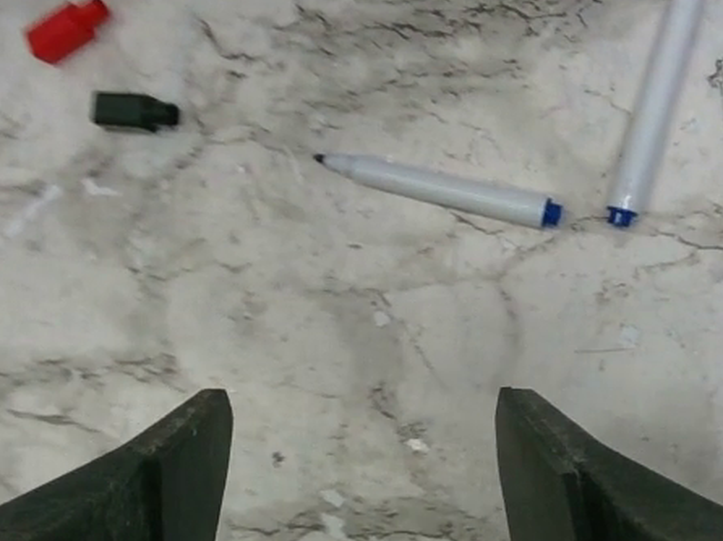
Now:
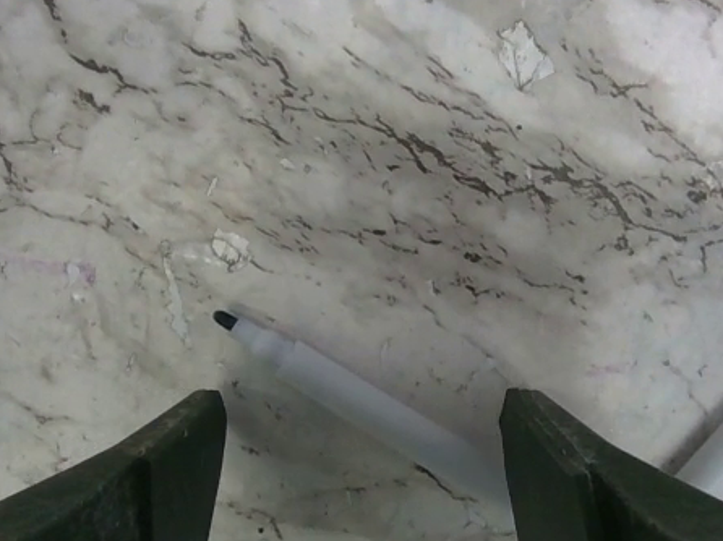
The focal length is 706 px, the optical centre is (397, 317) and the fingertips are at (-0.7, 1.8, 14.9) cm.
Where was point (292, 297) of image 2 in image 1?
[356, 137]
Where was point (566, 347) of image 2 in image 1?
[521, 105]
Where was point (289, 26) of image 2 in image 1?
out of view
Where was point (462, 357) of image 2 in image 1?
[462, 136]
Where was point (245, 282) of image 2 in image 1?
[328, 139]
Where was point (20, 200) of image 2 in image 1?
[209, 140]
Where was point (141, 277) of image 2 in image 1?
[274, 159]
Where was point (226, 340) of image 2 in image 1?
[327, 177]
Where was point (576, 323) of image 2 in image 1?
[521, 88]
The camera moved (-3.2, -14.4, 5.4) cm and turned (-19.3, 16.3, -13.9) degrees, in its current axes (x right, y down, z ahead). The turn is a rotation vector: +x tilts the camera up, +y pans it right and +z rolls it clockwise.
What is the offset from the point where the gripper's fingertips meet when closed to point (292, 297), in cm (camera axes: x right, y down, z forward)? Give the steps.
Match in image 1: (356, 137)
Lens distortion: small
Without the rotation = (356, 137) rotated by (19.3, -16.3, 13.9) degrees = (210, -205)
Parallax in y = -205 − 297 = -502 px
Pixels from centre = -205 − 317 = -522 px
Depth = (focal length × move down − pixels from centre × move ahead) / parallax = (706 × (-14.4) − (-522) × 5.4) / (-502) = (-10166.4 − (-2818.8)) / (-502) = -7347.6 / (-502) = 14.6 cm
Right of the camera = (x − centre x) × depth / focal length = (292 − 397) × 14.6 / 706 = -2.2 cm
Down from the camera = (y − centre y) × depth / focal length = (297 − 317) × 14.6 / 706 = -0.4 cm
From the fingertips = (right, down, depth) − fingertips = (-2.2, -0.4, 14.6) − (-0.7, 1.8, 14.9) = (-1.5, -2.2, -0.3) cm
Between the fingers? no
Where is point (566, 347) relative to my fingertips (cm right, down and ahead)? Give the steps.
Match in image 1: (521, 105)
Lens distortion: small
Without the rotation = (521, 105) rotated by (19.3, -16.3, 13.9) degrees = (409, -167)
Parallax in y = -167 − 347 = -514 px
Pixels from centre = -167 − 317 = -484 px
Depth = (focal length × move down − pixels from centre × move ahead) / parallax = (706 × (-14.4) − (-484) × 5.4) / (-514) = (-10166.4 − (-2613.6)) / (-514) = -7552.8 / (-514) = 14.7 cm
Right of the camera = (x − centre x) × depth / focal length = (566 − 397) × 14.7 / 706 = 3.5 cm
Down from the camera = (y − centre y) × depth / focal length = (347 − 317) × 14.7 / 706 = 0.6 cm
From the fingertips = (right, down, depth) − fingertips = (3.5, 0.6, 14.7) − (-0.7, 1.8, 14.9) = (4.2, -1.2, -0.2) cm
Between the fingers? maybe
